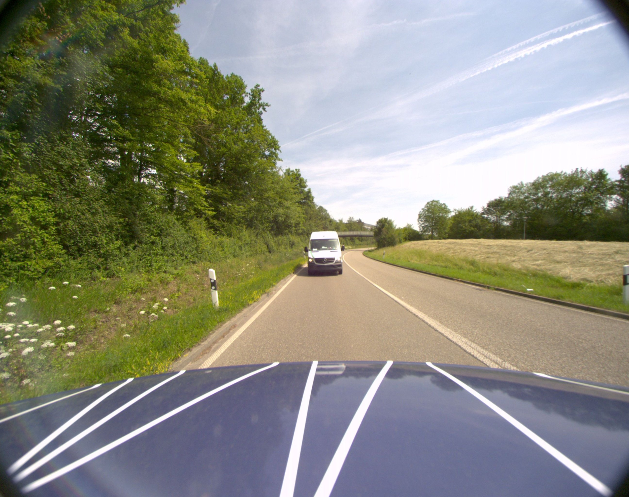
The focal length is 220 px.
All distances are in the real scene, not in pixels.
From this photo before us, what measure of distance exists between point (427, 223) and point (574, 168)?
2509 centimetres

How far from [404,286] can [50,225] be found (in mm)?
10317

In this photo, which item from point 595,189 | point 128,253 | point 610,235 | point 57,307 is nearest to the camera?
point 57,307

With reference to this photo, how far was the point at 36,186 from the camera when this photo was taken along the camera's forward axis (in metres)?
4.76

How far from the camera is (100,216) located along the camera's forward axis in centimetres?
620

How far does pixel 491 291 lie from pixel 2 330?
11590 millimetres

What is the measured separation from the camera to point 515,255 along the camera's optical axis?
13949mm

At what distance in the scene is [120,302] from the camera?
5.29 metres

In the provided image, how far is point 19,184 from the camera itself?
14.7ft

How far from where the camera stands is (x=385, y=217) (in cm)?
6178

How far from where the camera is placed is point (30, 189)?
15.1ft

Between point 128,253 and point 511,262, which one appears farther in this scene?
point 511,262

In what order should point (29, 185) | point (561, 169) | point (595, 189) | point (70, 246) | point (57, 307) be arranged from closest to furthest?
point (57, 307)
point (29, 185)
point (70, 246)
point (595, 189)
point (561, 169)

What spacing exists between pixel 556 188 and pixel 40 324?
53415 millimetres

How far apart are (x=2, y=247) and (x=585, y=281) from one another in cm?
1667

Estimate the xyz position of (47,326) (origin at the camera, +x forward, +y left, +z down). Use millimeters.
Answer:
(3761, 4560, 1286)

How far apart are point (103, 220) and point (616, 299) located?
13.9 metres

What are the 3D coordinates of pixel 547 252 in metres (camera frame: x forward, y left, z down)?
(13.22, -13.87, 0.06)

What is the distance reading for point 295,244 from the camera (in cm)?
3257

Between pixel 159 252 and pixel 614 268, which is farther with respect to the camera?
pixel 614 268

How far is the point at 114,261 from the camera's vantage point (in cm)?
667

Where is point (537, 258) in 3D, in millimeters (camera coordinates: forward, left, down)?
(12382, -12424, 424)

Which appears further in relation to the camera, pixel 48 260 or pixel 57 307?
pixel 48 260
